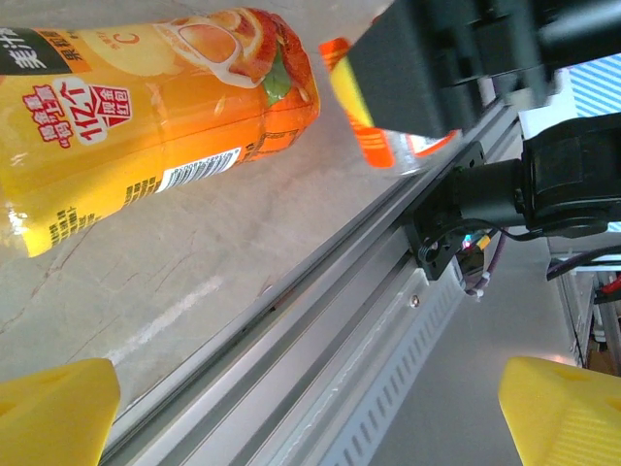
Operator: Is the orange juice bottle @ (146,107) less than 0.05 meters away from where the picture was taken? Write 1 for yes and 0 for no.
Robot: 0
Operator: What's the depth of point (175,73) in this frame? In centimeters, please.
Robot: 11.8 centimeters
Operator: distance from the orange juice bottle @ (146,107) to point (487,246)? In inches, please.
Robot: 16.9 inches
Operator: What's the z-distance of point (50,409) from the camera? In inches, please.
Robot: 2.8 inches
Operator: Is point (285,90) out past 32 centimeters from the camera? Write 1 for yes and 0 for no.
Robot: 0
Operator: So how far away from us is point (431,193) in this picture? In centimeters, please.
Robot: 34.4 centimeters
